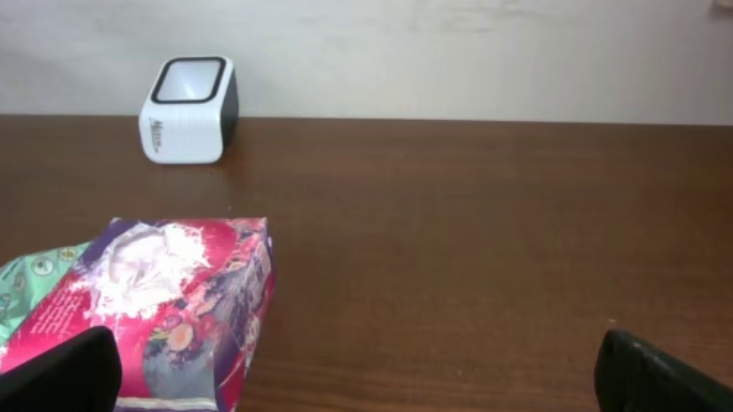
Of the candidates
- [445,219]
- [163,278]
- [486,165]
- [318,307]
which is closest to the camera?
[163,278]

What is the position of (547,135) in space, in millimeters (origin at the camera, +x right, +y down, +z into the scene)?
(221, -87, 581)

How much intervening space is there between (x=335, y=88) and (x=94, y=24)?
0.324 meters

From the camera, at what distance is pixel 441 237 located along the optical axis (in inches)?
15.98

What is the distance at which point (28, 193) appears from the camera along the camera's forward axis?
47.6cm

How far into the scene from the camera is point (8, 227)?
42.6 cm

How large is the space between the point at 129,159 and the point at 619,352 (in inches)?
21.95

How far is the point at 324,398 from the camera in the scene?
0.278 meters

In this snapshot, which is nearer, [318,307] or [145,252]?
[145,252]

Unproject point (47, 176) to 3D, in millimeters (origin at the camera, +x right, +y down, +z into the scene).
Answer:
(-350, -33, 506)

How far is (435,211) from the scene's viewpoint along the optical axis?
441 mm

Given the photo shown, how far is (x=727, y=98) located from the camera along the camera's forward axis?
588 millimetres

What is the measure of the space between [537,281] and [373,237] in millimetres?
133

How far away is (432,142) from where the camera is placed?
565 mm

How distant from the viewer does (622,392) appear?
88 mm

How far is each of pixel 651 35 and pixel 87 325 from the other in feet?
2.067

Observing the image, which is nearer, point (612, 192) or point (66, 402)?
point (66, 402)

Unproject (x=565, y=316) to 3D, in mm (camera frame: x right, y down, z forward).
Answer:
(135, 75, 329)

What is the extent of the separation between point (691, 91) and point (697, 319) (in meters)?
0.384

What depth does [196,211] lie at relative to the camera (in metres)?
0.445

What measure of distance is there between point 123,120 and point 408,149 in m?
0.397

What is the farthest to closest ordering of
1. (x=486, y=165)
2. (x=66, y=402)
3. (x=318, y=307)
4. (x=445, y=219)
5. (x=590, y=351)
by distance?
(x=486, y=165) → (x=445, y=219) → (x=318, y=307) → (x=590, y=351) → (x=66, y=402)

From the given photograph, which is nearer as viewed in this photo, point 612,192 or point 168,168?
point 612,192
